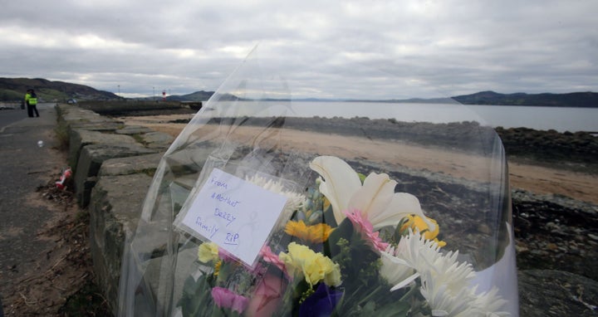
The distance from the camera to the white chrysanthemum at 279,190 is 51.6 centimeters.
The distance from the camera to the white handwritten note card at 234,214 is 51.8 centimeters.
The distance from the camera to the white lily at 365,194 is 49.4 centimeters.
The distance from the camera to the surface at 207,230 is 53.8 centimeters.
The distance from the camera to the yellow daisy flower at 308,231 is 46.9 centimeters.
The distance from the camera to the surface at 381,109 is 58.8 centimeters.
